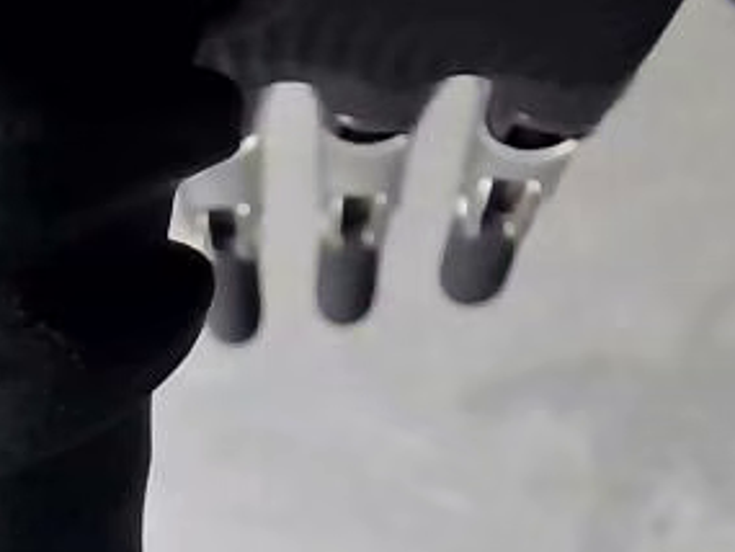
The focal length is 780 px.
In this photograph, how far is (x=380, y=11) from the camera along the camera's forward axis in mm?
81

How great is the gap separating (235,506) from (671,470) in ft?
0.705

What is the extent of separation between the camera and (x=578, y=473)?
365mm

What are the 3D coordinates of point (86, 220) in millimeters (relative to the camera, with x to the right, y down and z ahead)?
(-18, -4, 50)

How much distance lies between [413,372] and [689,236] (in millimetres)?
210

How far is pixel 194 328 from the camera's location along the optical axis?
0.062m

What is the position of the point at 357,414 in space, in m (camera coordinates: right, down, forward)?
(-0.005, 0.062, 0.345)

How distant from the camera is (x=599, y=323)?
1.378 feet

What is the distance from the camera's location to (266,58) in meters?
0.086

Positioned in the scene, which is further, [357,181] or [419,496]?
[419,496]

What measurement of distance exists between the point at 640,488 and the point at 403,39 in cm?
33.6

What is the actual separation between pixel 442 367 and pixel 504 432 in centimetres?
4.2

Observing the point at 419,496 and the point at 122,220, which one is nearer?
the point at 122,220

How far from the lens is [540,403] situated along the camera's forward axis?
1.245 ft

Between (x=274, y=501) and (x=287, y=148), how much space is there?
0.629 feet

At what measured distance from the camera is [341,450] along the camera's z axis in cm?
33.2

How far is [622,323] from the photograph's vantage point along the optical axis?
0.425 m

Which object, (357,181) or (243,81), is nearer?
(243,81)

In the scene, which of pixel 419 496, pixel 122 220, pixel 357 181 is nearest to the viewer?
pixel 122 220

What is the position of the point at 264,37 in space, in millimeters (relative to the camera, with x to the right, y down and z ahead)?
(-10, -23, 80)

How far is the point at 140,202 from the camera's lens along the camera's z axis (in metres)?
0.055

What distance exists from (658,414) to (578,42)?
348mm

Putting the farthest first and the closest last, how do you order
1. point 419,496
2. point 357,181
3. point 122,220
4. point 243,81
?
point 419,496, point 357,181, point 243,81, point 122,220
